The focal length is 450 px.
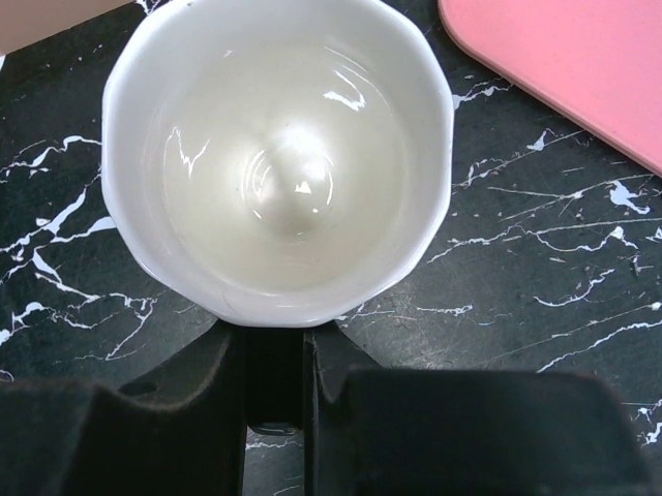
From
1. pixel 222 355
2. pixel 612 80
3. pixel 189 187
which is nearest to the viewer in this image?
pixel 222 355

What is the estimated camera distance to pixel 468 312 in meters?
0.225

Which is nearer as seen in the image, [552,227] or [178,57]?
[178,57]

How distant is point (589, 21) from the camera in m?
0.221

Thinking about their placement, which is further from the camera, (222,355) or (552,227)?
(552,227)

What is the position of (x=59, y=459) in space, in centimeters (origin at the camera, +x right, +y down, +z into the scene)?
(-1.9, 1.5, 2.9)

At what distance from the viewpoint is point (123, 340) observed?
223 millimetres

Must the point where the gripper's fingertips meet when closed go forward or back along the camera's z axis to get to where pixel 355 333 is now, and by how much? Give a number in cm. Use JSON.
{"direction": "forward", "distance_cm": 7.6}

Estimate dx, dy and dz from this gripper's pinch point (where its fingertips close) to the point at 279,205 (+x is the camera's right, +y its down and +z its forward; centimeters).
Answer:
(0.5, -3.0, -3.6)

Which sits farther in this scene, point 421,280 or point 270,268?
point 421,280

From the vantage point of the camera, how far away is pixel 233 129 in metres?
0.112

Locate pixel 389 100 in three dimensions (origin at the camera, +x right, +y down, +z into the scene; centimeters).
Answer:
(1.3, -3.4, 10.5)

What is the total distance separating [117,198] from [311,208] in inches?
1.81

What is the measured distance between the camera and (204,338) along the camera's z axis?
102 millimetres

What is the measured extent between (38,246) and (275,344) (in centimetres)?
17.7

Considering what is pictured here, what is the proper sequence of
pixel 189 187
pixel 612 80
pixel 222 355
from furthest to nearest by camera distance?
pixel 612 80, pixel 189 187, pixel 222 355

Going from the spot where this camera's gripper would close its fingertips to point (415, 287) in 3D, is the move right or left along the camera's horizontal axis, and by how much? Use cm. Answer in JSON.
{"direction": "right", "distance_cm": 5.9}

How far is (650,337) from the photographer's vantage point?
225 mm

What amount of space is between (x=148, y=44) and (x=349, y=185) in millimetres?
57

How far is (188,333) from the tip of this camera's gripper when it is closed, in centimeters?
9.6

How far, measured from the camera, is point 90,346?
223 millimetres

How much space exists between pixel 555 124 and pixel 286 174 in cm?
16.9

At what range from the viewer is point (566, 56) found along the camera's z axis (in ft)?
0.724

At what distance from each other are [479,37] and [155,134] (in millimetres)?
175

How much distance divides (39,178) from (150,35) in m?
0.165

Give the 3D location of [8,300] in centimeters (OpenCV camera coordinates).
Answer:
(-16.9, 2.7, 22.3)

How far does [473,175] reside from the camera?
0.736ft
